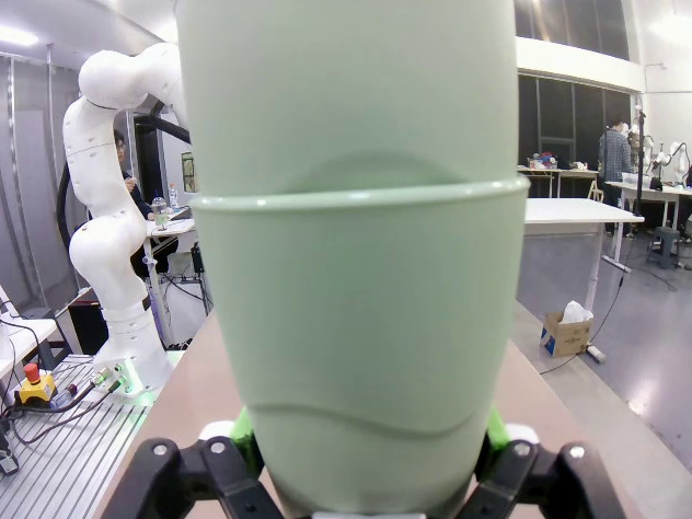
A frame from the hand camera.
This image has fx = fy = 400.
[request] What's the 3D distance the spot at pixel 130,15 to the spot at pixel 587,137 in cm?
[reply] 645 centimeters
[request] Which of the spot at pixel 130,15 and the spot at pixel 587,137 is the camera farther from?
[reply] The spot at pixel 587,137
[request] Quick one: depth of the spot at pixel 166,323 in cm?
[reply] 225 centimeters
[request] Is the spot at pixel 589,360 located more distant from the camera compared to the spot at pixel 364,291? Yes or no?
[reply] Yes
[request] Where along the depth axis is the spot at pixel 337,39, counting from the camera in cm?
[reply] 6 centimeters
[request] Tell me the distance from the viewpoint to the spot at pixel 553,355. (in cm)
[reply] 222 centimeters
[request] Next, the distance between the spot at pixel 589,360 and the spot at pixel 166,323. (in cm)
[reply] 266 centimeters
